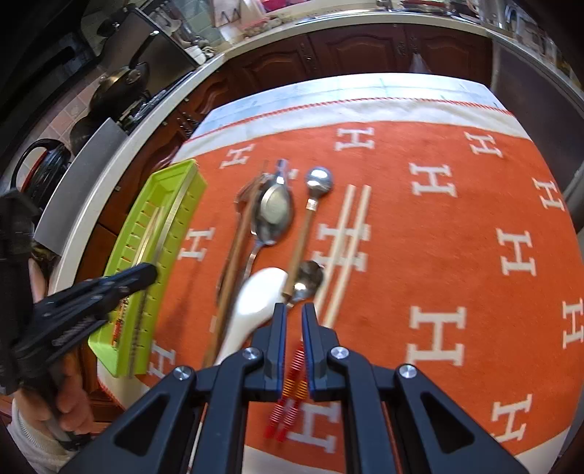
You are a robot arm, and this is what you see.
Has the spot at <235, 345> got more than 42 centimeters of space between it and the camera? no
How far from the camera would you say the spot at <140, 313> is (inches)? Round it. Somewhere near 8 inches.
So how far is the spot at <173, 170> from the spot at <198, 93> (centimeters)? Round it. That's roughly 51 centimeters.
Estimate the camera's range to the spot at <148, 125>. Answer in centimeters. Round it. The camera is 42 centimeters from the spot at <148, 125>.
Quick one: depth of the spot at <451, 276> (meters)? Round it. I'd say 0.14 meters.
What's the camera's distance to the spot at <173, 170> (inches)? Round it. The spot at <173, 170> sits about 12 inches away.
